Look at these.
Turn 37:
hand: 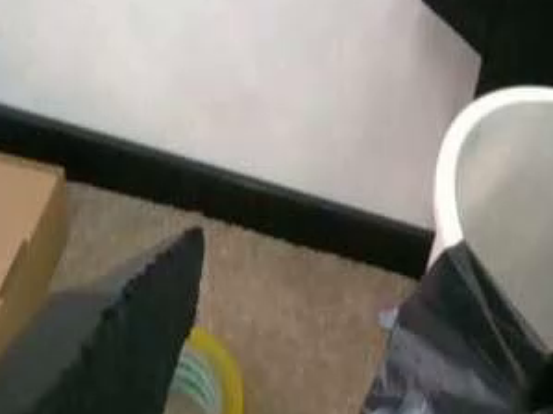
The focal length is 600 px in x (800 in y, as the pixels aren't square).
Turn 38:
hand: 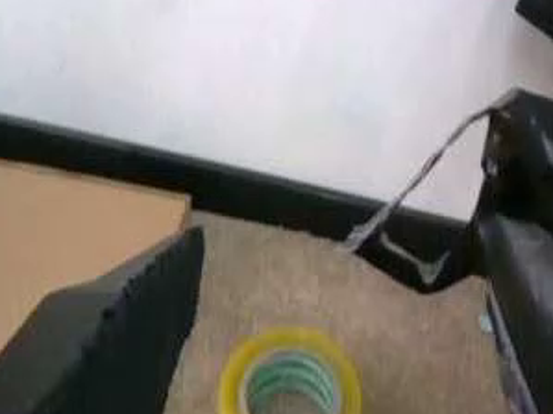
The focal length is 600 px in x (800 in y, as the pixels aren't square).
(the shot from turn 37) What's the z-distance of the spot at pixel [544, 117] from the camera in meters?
The distance from the camera to the spot at pixel [544, 117] is 0.362 m.
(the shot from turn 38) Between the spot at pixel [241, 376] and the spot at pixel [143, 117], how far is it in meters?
The distance separating the spot at pixel [143, 117] and the spot at pixel [241, 376] is roughly 0.226 m.
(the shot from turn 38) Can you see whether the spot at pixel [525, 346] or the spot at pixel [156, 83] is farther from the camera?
Comparing the spot at pixel [525, 346] with the spot at pixel [156, 83], the object at greater depth is the spot at pixel [156, 83].
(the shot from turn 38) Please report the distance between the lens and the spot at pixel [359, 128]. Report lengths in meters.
As far as I can tell, the spot at pixel [359, 128] is 0.570 m from the camera.
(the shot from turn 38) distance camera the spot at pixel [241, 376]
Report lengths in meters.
The spot at pixel [241, 376] sits 0.521 m from the camera.
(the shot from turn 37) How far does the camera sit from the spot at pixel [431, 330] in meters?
The depth of the spot at pixel [431, 330] is 0.223 m.
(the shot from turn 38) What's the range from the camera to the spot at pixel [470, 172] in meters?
The distance between the lens and the spot at pixel [470, 172] is 0.561 m.
